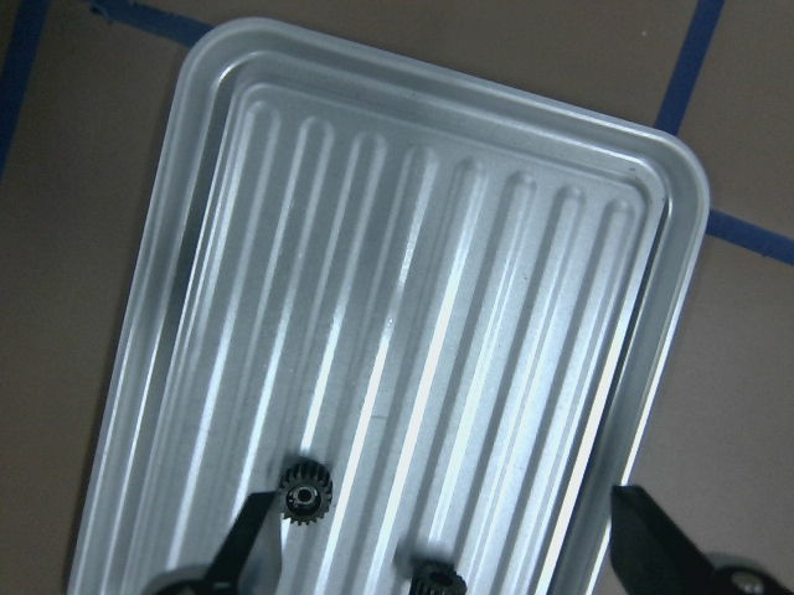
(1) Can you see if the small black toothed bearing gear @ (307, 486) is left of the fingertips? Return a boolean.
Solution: true
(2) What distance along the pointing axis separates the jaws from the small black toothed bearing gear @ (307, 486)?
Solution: around 6.0 cm
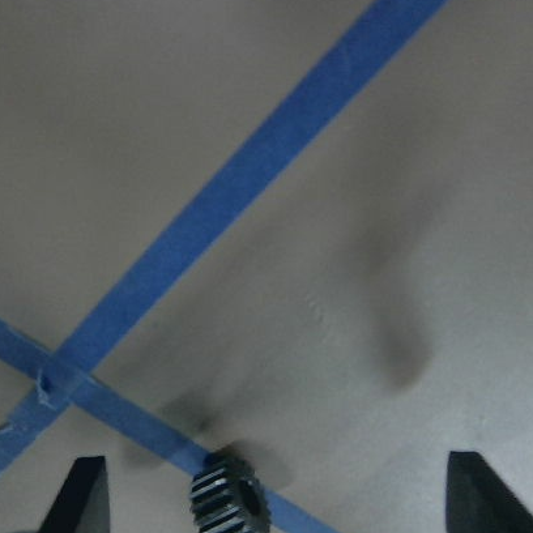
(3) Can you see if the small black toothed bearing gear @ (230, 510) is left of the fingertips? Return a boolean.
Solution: true
